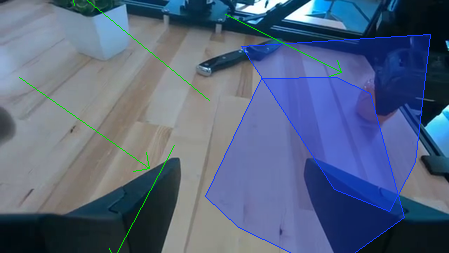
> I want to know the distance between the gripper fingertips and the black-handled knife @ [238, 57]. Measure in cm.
Right now, the black-handled knife @ [238, 57] is 30 centimeters from the gripper tips.
